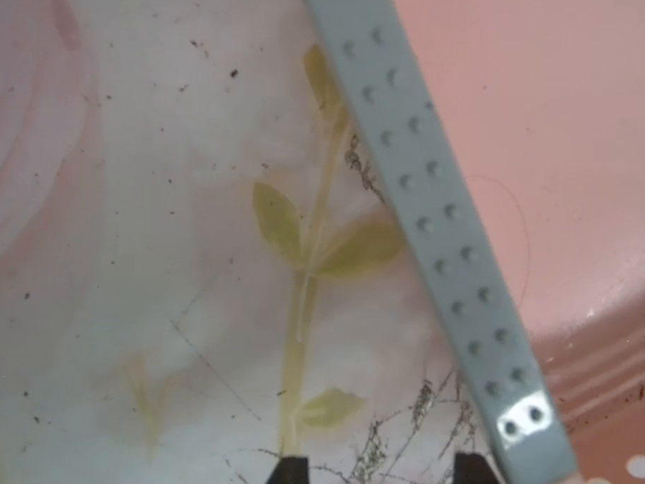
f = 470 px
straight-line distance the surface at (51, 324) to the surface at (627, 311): 181 millimetres
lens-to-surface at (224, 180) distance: 149 millimetres
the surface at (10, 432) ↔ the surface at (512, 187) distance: 169 millimetres
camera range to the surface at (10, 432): 159 millimetres
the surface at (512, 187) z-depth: 144 millimetres
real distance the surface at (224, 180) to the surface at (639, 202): 133 millimetres
